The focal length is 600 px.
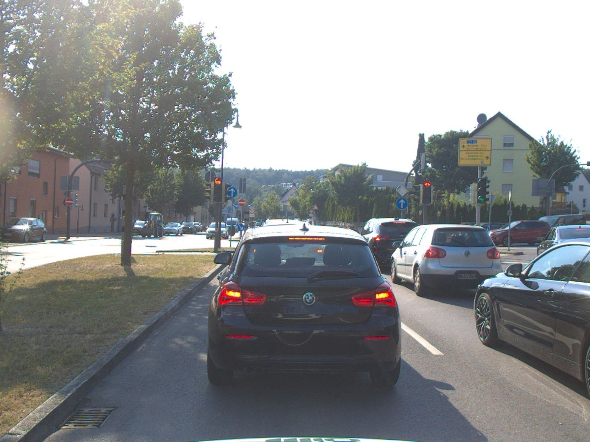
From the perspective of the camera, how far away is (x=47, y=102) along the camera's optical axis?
21.4ft

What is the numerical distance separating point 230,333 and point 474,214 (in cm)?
5421

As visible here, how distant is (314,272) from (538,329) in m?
4.04

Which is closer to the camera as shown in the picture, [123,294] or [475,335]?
[475,335]

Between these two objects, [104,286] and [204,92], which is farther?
[204,92]

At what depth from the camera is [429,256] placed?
1220 cm

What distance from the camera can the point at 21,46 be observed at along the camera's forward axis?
19.2ft

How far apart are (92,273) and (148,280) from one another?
7.80 ft

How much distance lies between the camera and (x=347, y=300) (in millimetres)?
4862

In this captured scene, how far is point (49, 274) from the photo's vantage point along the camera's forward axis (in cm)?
1469

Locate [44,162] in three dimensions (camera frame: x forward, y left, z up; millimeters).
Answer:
(49535, 21096, 4657)

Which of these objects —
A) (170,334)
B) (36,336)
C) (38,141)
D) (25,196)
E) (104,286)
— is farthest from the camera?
(25,196)

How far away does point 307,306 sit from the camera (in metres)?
4.88

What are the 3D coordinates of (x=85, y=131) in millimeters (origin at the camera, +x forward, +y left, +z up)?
(14836, 5271, 2154)

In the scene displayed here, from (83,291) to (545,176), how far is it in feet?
183

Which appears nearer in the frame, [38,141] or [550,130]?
[38,141]

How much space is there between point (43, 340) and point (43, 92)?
8.58 ft

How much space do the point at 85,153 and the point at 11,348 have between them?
1018cm

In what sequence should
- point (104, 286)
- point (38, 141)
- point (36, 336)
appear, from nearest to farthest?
1. point (36, 336)
2. point (38, 141)
3. point (104, 286)

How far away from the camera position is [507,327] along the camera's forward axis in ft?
23.5

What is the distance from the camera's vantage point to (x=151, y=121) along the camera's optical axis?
48.1 feet

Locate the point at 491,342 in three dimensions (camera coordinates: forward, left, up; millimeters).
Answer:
(7492, -2449, -1443)

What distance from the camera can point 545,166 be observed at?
58.6m
